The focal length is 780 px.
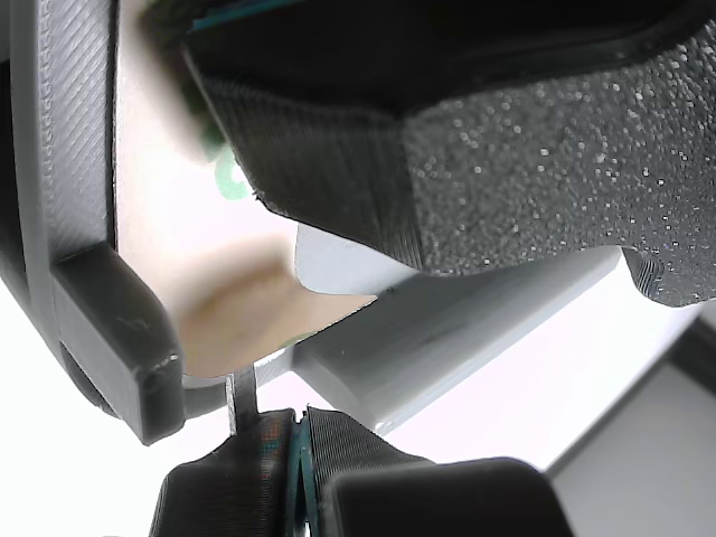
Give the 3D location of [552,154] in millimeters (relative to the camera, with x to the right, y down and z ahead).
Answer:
(16, -12, 67)

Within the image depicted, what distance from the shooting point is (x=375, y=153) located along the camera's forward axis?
67mm

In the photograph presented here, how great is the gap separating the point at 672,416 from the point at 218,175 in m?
0.924

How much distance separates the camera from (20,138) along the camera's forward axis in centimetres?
7.8

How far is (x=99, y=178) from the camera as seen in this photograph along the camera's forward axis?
0.273ft

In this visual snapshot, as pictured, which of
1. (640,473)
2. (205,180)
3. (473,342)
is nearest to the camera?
(205,180)

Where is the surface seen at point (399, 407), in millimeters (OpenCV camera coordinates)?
(5, 21, 130)

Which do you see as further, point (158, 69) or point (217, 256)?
point (217, 256)

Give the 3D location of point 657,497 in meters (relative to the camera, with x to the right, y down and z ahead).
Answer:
(0.343, 0.253, 0.831)

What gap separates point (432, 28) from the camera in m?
0.062

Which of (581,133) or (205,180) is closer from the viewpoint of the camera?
(581,133)

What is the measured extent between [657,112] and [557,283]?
0.102 meters

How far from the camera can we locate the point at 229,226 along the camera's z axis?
0.342 feet

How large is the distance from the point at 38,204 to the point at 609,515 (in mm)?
834

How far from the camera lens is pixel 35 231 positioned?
0.084 metres

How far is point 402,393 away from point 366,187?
6.5 centimetres

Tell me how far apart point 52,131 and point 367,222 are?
3.6 centimetres

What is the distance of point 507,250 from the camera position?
82 millimetres

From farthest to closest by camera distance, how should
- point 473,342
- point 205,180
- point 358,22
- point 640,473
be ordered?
point 640,473 > point 473,342 > point 205,180 > point 358,22

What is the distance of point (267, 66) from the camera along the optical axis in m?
0.067

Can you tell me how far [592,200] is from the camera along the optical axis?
0.248 ft

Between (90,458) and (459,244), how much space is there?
147 mm

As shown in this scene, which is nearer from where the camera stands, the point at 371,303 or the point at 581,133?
the point at 581,133
